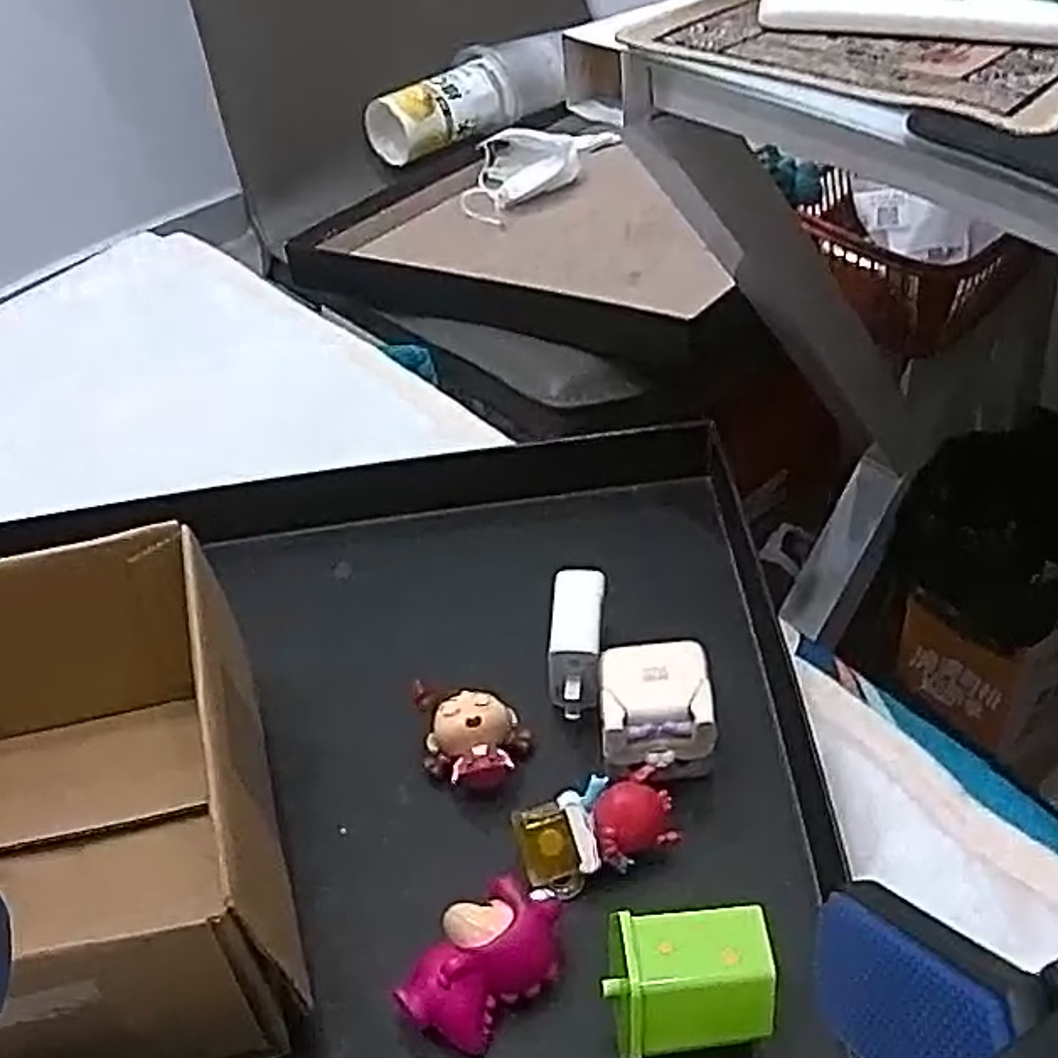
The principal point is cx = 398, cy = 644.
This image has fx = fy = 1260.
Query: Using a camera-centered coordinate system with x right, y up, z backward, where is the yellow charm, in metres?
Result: 0.049, -0.092, -0.438
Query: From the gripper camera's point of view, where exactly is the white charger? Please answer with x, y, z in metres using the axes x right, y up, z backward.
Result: 0.066, -0.017, -0.491
